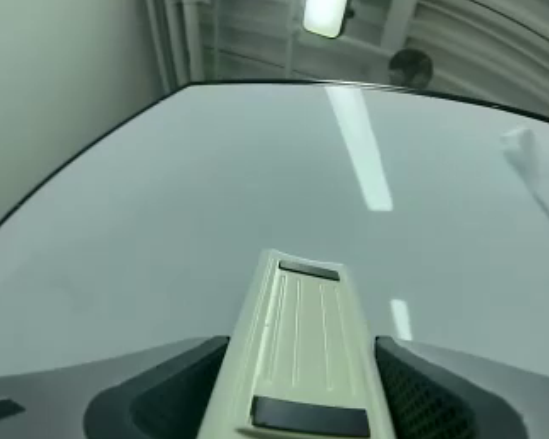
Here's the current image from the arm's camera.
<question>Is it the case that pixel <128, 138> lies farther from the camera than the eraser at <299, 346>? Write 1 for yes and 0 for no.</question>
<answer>1</answer>
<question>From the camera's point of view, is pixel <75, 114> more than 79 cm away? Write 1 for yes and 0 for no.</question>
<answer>1</answer>
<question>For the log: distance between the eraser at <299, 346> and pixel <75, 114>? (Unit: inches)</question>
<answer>~85.8 in</answer>
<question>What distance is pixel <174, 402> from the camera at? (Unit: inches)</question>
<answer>~2.9 in</answer>
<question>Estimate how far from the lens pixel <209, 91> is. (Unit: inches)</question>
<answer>~20.0 in</answer>
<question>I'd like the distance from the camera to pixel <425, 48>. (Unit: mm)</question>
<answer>~1097 mm</answer>
